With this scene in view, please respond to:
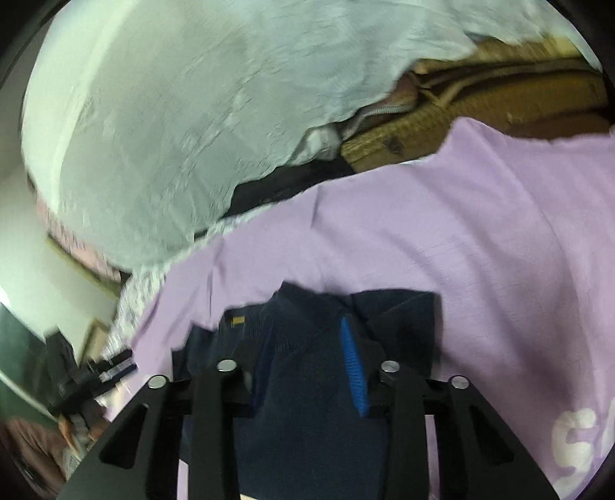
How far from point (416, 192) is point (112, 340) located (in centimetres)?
121.6

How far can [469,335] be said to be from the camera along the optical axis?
0.416 feet

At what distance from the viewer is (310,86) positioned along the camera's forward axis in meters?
0.304

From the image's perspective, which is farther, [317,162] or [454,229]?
[317,162]

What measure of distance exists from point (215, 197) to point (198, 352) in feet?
1.263

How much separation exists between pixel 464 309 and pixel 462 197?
9.0 centimetres

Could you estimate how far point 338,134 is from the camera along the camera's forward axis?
1.258 feet

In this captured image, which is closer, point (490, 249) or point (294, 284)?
point (490, 249)

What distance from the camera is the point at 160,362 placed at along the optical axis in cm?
35.1

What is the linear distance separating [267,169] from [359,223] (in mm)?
319

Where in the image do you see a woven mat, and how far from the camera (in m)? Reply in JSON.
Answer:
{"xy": [481, 112], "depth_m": 0.249}

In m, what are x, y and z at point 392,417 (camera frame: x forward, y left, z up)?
(0.054, -0.024, -0.044)

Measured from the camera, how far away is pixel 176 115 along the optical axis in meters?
0.372

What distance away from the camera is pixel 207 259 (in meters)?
0.423

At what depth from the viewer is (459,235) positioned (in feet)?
0.489

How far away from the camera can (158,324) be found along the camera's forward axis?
44.8 cm

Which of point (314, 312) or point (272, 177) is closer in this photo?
point (314, 312)

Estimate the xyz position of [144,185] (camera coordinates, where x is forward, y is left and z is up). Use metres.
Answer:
(0.509, 0.449, 0.206)
